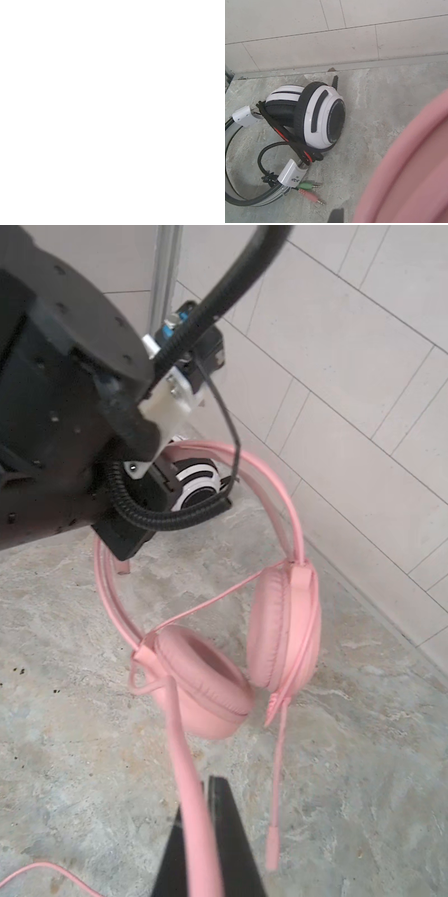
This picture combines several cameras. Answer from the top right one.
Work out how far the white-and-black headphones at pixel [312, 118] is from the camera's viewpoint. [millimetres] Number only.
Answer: 322
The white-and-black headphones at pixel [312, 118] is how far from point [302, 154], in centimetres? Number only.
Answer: 5.6
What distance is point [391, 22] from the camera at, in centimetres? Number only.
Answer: 42.6
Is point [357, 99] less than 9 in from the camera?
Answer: no
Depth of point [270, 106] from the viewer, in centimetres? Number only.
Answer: 35.7
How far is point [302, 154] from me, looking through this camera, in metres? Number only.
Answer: 0.339
